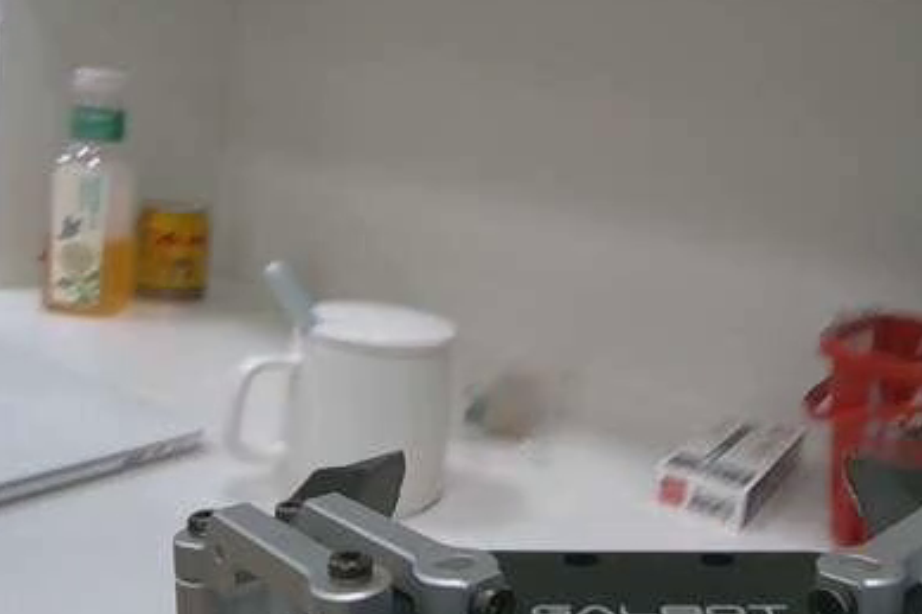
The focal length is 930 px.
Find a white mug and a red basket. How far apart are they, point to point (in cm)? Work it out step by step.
White mug: at (368, 375), depth: about 46.4 cm
Red basket: at (911, 394), depth: about 47.8 cm
Gap in the image plane: about 27.6 cm
Depth gap = 47.8 - 46.4 = 1.4 cm
Total distance = sqrt(gap in the image plane^2 + depth gap^2) = sqrt(27.6^2 + 1.4^2) = 27.6 cm
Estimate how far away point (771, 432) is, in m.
0.642
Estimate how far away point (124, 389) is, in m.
0.577
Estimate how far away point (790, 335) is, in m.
0.693
